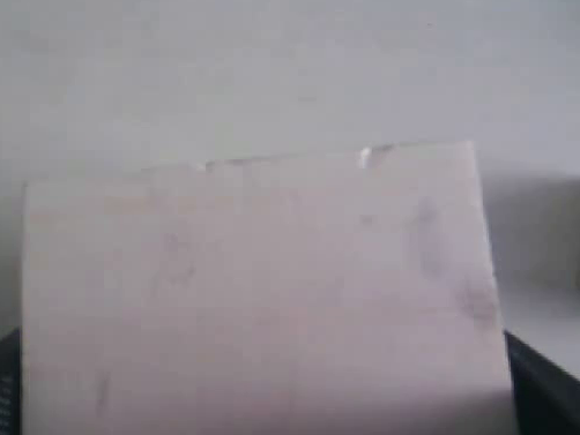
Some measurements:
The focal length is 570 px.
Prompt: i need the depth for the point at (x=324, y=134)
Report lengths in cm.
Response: 19.4 cm

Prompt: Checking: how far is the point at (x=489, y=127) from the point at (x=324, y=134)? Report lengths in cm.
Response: 5.7 cm

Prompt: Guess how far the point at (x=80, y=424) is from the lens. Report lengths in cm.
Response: 7.9 cm

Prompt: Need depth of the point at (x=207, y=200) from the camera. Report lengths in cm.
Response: 8.5 cm

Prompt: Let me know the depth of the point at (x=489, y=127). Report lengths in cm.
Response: 19.9 cm

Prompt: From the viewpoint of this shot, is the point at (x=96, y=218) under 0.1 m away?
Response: yes

